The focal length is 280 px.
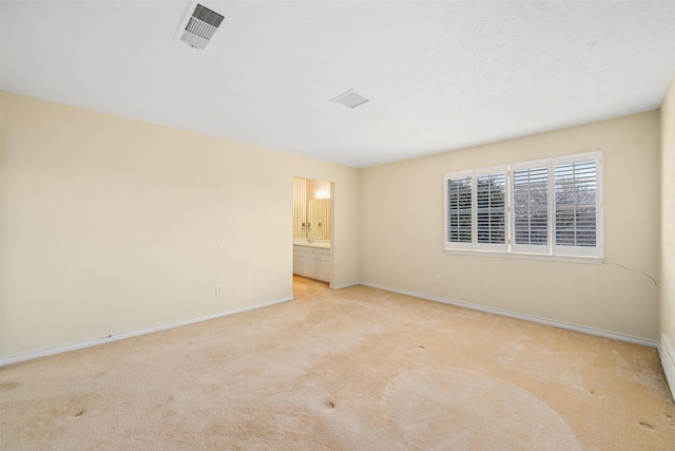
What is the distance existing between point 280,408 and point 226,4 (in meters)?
2.62

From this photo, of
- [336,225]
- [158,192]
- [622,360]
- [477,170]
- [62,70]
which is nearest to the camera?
[62,70]

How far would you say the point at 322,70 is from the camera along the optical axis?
226cm

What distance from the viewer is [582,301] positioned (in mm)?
3471

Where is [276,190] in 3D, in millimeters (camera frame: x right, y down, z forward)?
(-1014, -582, 4727)

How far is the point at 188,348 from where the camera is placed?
10.0 feet

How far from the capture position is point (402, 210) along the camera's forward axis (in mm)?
5387

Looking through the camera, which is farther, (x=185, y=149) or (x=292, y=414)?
(x=185, y=149)

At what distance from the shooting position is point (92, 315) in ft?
10.2

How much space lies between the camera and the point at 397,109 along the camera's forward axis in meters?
3.01

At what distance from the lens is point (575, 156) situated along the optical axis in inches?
139

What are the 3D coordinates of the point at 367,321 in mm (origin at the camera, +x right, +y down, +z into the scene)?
(415, 1324, 3898)

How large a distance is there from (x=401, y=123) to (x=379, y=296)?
3.11 meters

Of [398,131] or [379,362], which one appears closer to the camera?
[379,362]

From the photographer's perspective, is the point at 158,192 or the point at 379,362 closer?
the point at 379,362

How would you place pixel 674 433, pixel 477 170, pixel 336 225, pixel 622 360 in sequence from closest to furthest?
pixel 674 433
pixel 622 360
pixel 477 170
pixel 336 225

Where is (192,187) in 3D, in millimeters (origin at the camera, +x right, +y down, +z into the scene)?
(-1962, -514, 3824)

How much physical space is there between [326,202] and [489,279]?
403 cm

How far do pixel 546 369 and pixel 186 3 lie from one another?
3937mm

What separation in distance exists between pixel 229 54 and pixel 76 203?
2.43 m

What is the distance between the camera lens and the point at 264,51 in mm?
2018

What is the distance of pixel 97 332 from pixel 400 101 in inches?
161

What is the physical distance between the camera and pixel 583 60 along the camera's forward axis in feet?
6.99
